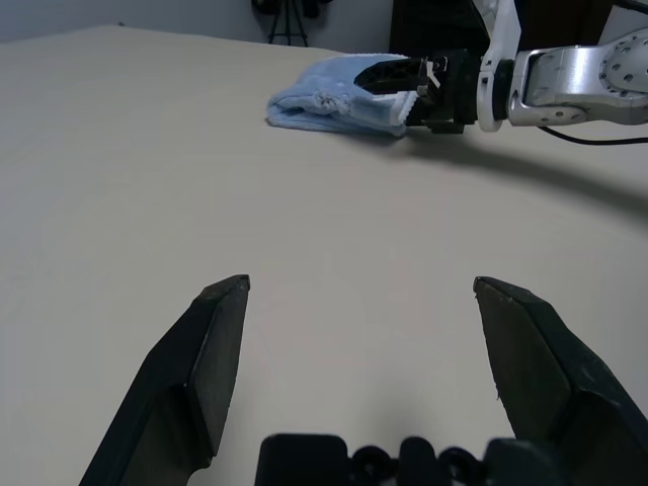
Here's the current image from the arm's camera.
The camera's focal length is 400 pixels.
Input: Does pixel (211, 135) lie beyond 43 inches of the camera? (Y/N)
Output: N
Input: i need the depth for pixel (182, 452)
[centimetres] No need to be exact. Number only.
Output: 8
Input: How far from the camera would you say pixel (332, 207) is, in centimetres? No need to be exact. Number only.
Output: 32
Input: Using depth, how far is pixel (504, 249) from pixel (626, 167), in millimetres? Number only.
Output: 216
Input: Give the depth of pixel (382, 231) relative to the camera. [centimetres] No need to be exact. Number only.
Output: 30
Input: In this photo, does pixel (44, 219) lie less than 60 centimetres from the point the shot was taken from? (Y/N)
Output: Y
